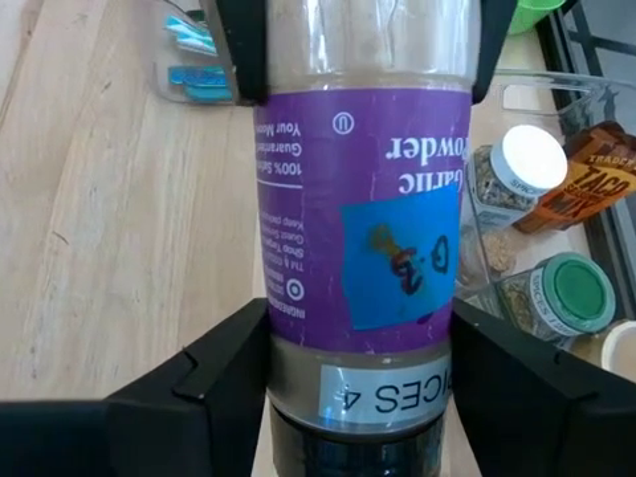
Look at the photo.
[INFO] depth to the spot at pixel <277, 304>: 89 mm.
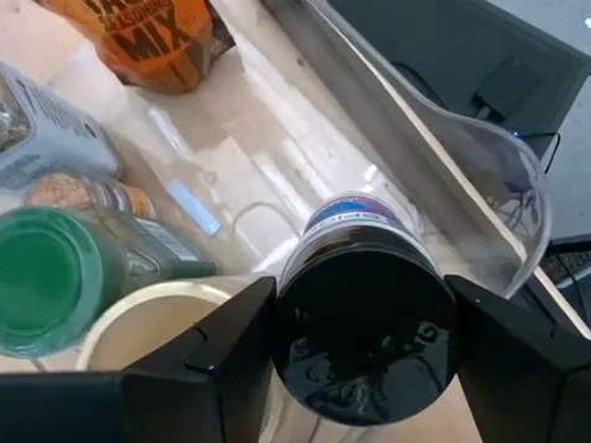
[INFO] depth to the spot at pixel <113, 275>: 122 mm.
